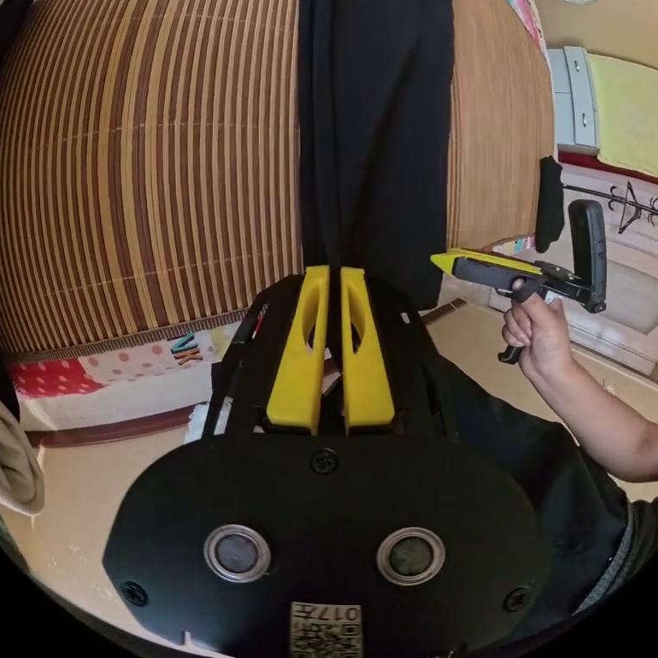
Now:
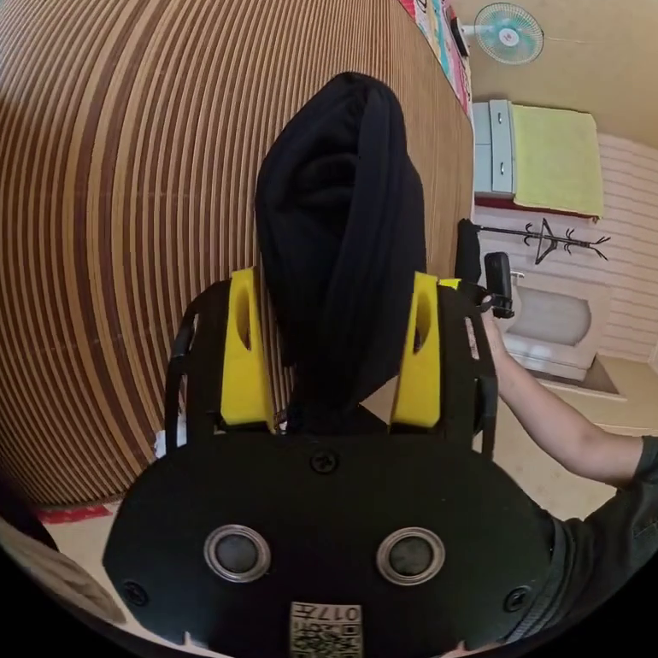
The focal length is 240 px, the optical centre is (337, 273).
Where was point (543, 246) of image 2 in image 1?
[627, 213]
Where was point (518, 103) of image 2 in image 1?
[593, 52]
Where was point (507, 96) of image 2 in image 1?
[580, 43]
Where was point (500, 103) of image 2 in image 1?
[575, 50]
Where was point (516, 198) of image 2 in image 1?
[600, 155]
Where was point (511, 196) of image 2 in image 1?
[595, 151]
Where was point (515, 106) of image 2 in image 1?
[591, 55]
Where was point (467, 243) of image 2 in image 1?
[550, 187]
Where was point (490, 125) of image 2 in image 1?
[568, 72]
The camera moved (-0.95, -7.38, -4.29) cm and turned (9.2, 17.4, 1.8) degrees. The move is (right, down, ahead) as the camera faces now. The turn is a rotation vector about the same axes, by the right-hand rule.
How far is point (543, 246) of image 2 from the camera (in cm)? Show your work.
Match in image 1: (627, 213)
Lens distortion: too large to triangulate
Depth by eye ~ 176.6 cm
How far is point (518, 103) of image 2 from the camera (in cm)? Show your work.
Match in image 1: (593, 52)
Lens distortion: too large to triangulate
Depth by eye ~ 145.5 cm
